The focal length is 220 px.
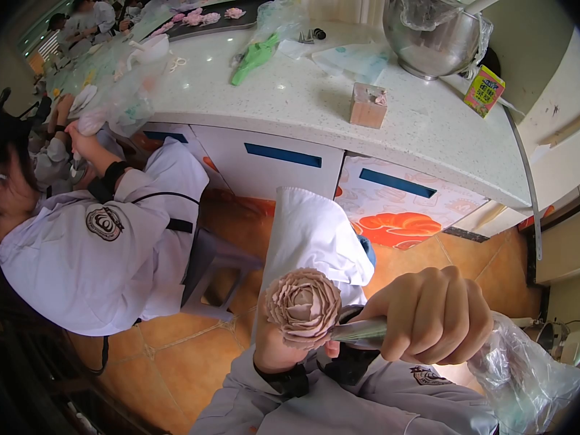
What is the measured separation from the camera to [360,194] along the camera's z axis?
65.7 cm

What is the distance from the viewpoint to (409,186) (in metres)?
0.533

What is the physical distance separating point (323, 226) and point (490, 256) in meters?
1.327

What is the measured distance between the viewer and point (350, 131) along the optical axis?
12.45 inches

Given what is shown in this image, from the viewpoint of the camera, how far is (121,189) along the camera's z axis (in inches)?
13.42

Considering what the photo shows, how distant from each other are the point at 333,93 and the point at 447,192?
398 millimetres

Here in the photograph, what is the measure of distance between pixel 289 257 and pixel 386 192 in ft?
1.210

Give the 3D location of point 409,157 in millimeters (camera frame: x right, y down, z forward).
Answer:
(191, -95, 310)

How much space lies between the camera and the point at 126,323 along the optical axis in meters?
0.361

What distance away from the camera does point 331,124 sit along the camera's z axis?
321 millimetres

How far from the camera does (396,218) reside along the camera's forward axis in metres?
0.738

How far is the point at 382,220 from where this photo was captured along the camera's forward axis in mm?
780

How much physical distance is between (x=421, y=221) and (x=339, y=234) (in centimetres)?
43.6

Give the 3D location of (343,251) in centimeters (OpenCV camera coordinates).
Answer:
(12.1, 7.6, 49.1)

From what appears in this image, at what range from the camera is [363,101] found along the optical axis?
27.4 cm

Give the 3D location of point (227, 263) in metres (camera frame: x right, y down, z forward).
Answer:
(-0.228, 0.168, 0.785)
